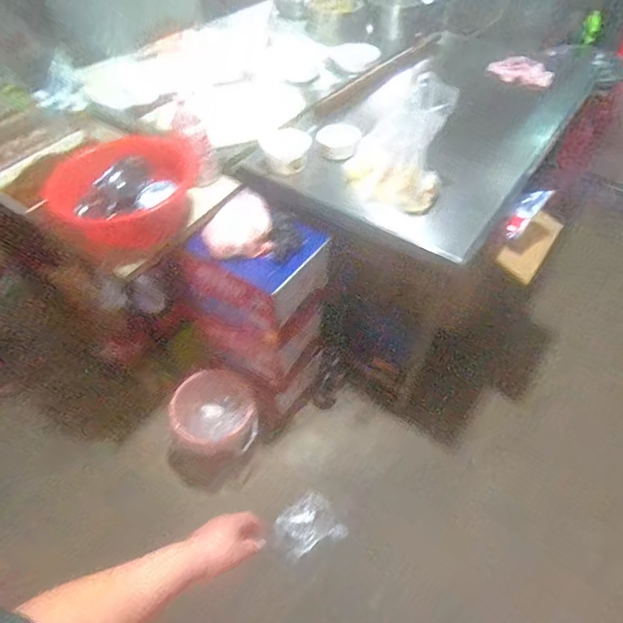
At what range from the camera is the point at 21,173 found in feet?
3.547

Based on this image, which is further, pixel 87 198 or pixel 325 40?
pixel 325 40

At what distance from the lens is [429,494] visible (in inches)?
57.18

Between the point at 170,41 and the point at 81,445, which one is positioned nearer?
the point at 81,445

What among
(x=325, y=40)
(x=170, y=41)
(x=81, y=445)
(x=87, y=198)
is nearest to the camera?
(x=87, y=198)

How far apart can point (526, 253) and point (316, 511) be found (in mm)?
962

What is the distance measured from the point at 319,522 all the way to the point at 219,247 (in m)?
0.869

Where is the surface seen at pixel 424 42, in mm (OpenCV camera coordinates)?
(432, -1026, 1688)

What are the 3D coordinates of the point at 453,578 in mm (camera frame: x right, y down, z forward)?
(426, 802, 1329)

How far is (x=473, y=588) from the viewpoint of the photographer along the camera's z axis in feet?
4.273

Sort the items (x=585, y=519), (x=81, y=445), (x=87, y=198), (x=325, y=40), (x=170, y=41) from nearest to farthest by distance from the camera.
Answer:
(x=87, y=198), (x=81, y=445), (x=585, y=519), (x=170, y=41), (x=325, y=40)

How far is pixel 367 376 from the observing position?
1.504m

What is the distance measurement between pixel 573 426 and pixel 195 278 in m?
1.322

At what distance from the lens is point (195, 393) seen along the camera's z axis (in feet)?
4.363

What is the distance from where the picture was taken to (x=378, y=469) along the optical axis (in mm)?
1479

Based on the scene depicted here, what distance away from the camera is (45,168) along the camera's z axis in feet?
3.696

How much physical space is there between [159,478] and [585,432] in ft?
4.489

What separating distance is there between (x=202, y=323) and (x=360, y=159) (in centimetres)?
60.4

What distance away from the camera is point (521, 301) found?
60.18 inches

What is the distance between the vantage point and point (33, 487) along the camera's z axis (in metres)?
1.127

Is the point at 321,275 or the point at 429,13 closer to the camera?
the point at 321,275

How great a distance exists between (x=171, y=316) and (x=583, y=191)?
210.7cm

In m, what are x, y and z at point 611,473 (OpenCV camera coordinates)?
(0.953, 0.514, 1.410)
